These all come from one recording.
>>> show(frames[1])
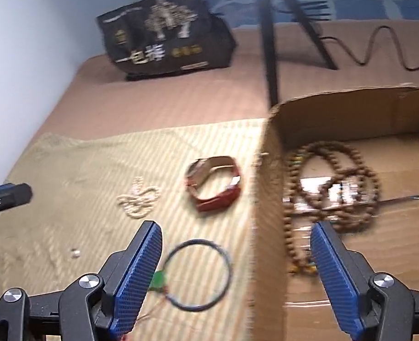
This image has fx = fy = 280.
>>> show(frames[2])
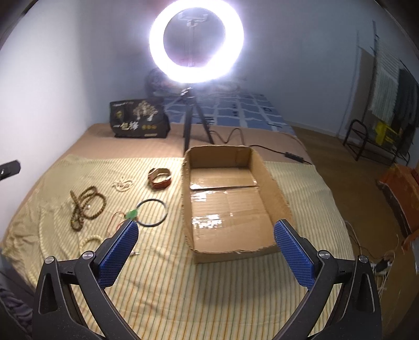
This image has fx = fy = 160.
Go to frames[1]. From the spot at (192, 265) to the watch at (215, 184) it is 8.9cm.
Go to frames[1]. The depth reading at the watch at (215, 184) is 29.6cm.
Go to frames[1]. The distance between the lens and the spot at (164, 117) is 40.4cm.
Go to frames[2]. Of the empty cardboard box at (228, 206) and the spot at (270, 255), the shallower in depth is the spot at (270, 255).
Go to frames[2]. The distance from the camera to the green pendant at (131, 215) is 28.7cm.
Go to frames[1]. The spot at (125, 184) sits 34.8cm from the camera.
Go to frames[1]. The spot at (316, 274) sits 19.8cm from the camera.
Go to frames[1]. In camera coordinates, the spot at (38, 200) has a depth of 40.0cm.
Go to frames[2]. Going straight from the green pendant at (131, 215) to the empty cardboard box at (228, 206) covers 19.4cm.
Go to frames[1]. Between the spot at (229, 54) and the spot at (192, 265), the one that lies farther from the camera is the spot at (229, 54).
